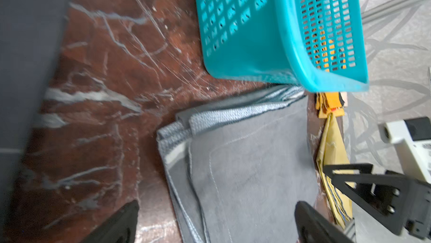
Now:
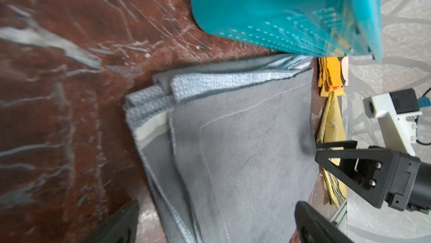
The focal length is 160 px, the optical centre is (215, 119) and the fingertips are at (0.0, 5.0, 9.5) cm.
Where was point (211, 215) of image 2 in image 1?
[218, 225]
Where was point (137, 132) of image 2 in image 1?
[166, 158]
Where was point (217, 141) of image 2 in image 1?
[223, 163]
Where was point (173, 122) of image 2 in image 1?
[190, 150]
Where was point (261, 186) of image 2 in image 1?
[261, 201]
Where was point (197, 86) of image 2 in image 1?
[207, 121]
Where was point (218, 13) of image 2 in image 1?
[223, 68]
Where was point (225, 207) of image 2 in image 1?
[230, 218]
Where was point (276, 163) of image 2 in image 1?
[275, 181]
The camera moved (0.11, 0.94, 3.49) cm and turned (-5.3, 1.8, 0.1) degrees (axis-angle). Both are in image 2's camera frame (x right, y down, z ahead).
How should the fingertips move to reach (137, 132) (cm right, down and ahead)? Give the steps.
Same point in image 1: (166, 158)
Lens distortion: small
Corrected for the turn = (166, 158) rotated by (5.3, -1.8, -0.1) degrees = (161, 143)
Disparity in x = 161 - 137 = 24 px
Pixels from centre = 161 - 215 = -54 px
Depth = (focal length * move right - pixels from centre * move ahead) / disparity = (160 * 0.11 - (-54) * 3.49) / 24 = (17.6 - (-188.46)) / 24 = 206.06 / 24 = 8.6 cm
Right of the camera = (x - centre x) * depth / focal length = (137 - 215) * 8.6 / 160 = -4.2 cm
Down from the camera = (y - centre y) * depth / focal length = (132 - 119) * 8.6 / 160 = 0.7 cm
From the fingertips = (right, down, depth) - fingertips = (-4.2, 0.7, 8.6) - (0.0, 5.0, 9.5) = (-4.2, -4.3, -0.9) cm
Would closing now pinch that exact spot? no
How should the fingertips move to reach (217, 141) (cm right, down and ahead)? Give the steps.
Same point in image 1: (223, 163)
Lens distortion: small
Corrected for the turn = (223, 163) rotated by (5.3, -1.8, -0.1) degrees = (218, 147)
Disparity in y = 147 - 141 = 6 px, too small to triangulate
Depth by eye ≈ 13.6 cm
Right of the camera = (x - centre x) * depth / focal length = (217 - 215) * 13.6 / 160 = 0.2 cm
Down from the camera = (y - centre y) * depth / focal length = (141 - 119) * 13.6 / 160 = 1.9 cm
From the fingertips = (right, down, depth) - fingertips = (0.2, 1.9, 13.6) - (0.0, 5.0, 9.5) = (0.2, -3.1, 4.1) cm
Would closing now pinch that exact spot? no
